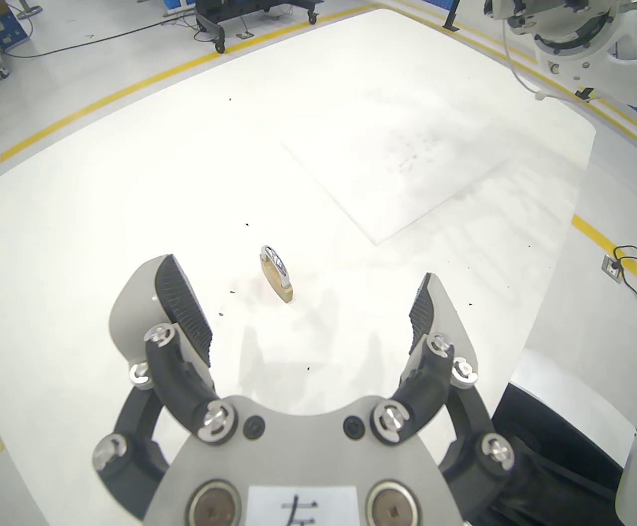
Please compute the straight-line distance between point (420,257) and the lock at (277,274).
approximately 0.170 m
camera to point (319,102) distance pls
approximately 0.370 m
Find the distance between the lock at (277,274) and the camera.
approximately 0.201 m
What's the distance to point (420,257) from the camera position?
approximately 0.272 m
